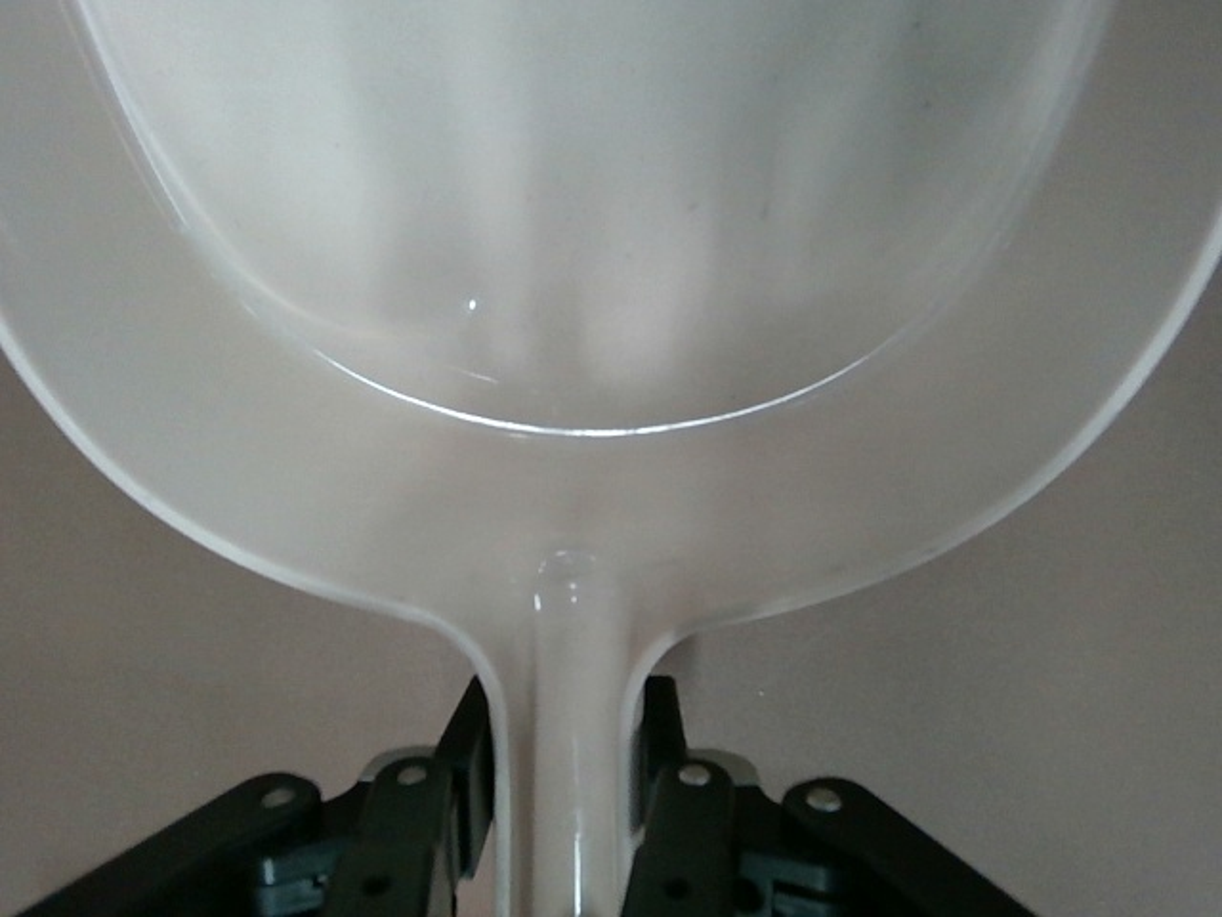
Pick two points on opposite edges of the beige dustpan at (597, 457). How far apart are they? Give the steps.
Real size ≈ 16.7 cm
Endpoints: (91, 457), (1069, 458)
Size in pixels = √((1069 − 91)² + (458 − 457)²) = 978 px
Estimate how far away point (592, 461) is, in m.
0.177
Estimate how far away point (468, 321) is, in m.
0.176
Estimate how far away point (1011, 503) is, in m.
0.126
